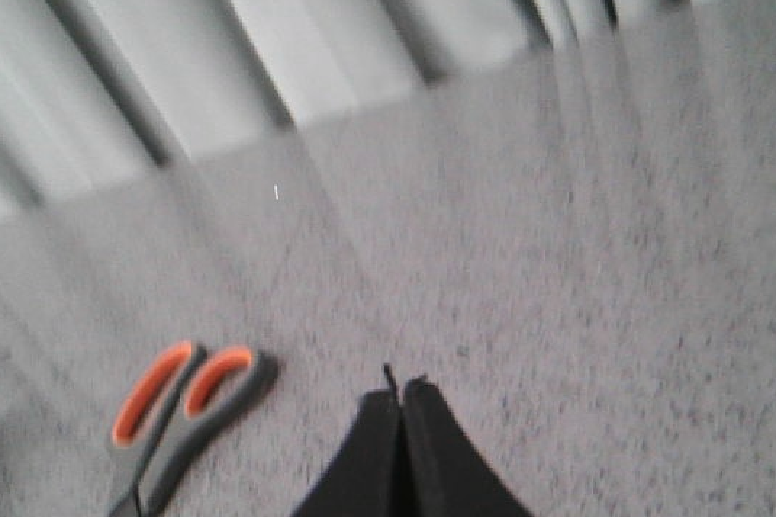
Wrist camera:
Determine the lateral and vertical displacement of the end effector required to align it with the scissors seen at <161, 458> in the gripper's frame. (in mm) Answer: left: 105 mm, then down: 125 mm
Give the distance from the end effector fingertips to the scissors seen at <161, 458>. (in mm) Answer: approx. 231 mm
